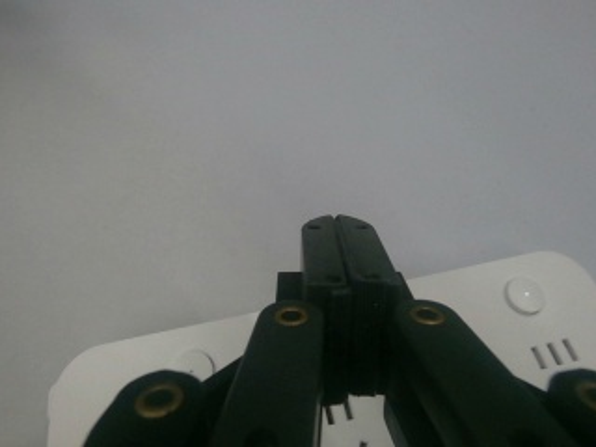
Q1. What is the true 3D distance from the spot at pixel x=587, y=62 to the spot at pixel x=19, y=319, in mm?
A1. Roughly 371 mm in a straight line.

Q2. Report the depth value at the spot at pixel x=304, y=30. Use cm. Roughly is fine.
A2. Looks like 29 cm.

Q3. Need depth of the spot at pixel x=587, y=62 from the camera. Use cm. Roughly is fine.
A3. It's about 28 cm away.

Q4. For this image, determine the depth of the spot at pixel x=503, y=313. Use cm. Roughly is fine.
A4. It's roughly 15 cm from the lens.

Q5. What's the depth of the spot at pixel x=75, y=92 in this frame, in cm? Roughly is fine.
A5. About 24 cm.

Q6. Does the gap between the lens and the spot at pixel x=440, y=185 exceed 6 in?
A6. Yep

